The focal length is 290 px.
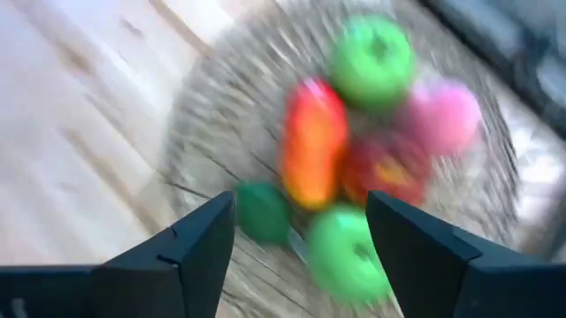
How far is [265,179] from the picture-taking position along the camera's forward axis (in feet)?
0.971

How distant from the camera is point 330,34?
0.322m

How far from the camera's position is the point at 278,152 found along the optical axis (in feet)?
0.985

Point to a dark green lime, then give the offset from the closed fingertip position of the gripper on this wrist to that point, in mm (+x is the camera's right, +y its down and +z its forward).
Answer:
(263, 212), offset (-28, 31, 158)

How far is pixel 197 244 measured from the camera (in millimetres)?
66

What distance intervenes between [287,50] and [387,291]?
255 millimetres

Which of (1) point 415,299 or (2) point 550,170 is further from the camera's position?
(2) point 550,170

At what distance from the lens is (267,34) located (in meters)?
0.317

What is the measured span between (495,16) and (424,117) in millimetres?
202

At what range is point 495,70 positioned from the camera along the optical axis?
0.331m

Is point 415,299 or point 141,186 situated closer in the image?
point 415,299

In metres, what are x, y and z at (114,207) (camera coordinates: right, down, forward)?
(-0.168, 0.049, 0.287)

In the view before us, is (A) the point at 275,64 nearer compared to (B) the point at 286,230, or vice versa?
(B) the point at 286,230

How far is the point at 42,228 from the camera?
0.917 ft

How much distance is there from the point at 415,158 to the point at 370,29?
11.9 cm

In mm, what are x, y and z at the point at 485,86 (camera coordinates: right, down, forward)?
(234, -83, 329)

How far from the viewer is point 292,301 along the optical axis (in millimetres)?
282

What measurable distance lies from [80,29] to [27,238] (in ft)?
0.731
